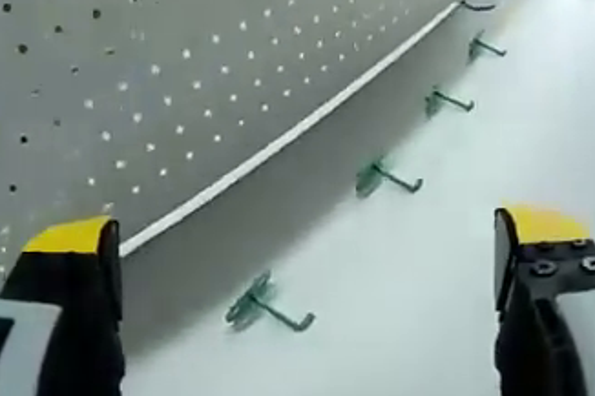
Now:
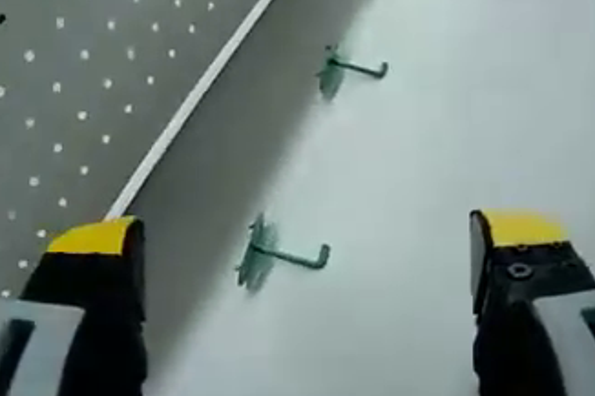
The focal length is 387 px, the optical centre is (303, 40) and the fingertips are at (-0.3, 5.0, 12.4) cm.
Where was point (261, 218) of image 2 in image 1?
[268, 274]
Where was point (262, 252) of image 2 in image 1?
[257, 303]
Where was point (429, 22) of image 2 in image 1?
[478, 151]
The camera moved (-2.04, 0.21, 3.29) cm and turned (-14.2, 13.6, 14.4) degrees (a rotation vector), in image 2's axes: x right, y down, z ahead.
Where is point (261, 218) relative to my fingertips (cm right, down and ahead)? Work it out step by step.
Match in image 1: (268, 274)
Lens distortion: too large to triangulate
Depth ≈ 20.4 cm
Right of the camera ≈ -2.4 cm
Down from the camera ≈ 10.2 cm
From the fingertips = (right, down, depth) - fingertips = (-2.4, 10.2, 20.4) - (-0.3, 5.0, 12.4) = (-2.1, 5.2, 8.0) cm
Would closing now pinch that exact spot? no
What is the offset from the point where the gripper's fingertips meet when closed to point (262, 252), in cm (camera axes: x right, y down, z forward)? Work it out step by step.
Match in image 1: (257, 303)
Lens distortion: too large to triangulate
Depth ≈ 19.4 cm
Right of the camera ≈ -2.3 cm
Down from the camera ≈ 12.0 cm
From the fingertips = (right, down, depth) - fingertips = (-2.3, 12.0, 19.4) - (-0.3, 5.0, 12.4) = (-2.0, 7.0, 7.0) cm
Would closing now pinch that exact spot? no
